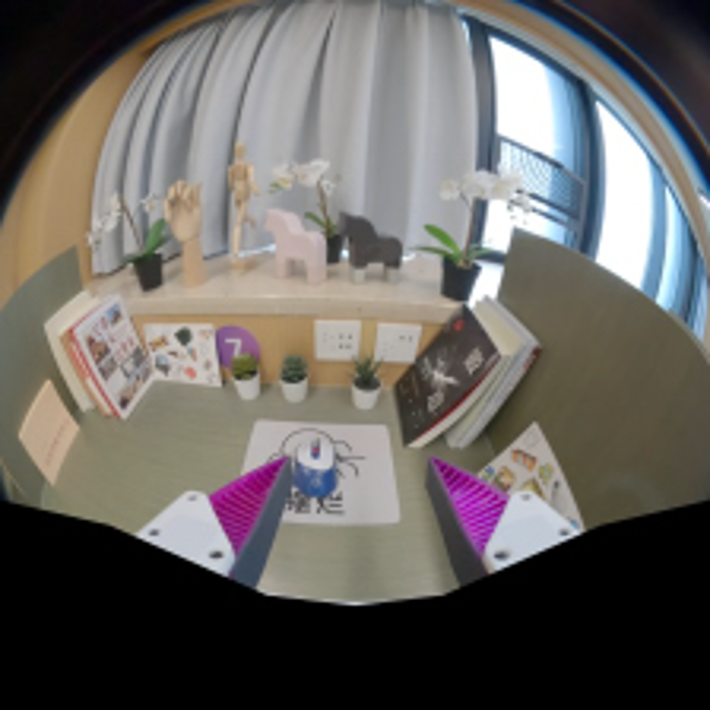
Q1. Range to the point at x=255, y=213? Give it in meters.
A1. around 0.735m

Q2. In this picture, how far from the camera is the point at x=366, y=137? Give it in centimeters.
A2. around 60.6cm

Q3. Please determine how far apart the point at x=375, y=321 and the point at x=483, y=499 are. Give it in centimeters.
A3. around 45.3cm

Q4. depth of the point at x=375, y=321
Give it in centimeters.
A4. around 53.3cm

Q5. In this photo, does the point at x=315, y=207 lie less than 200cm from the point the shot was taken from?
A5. yes

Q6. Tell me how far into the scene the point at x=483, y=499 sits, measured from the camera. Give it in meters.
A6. around 0.099m

